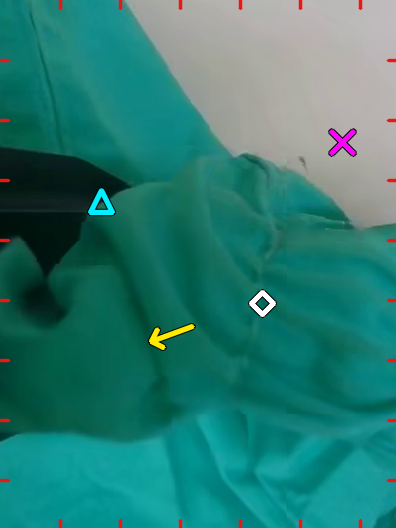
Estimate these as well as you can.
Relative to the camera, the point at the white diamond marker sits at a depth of seven centimetres.
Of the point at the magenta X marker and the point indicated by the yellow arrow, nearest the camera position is the point indicated by the yellow arrow.
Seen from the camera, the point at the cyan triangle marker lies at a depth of seven centimetres.
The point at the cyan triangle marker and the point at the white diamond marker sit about three centimetres from each other.
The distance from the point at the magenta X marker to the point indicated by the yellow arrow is nineteen centimetres.
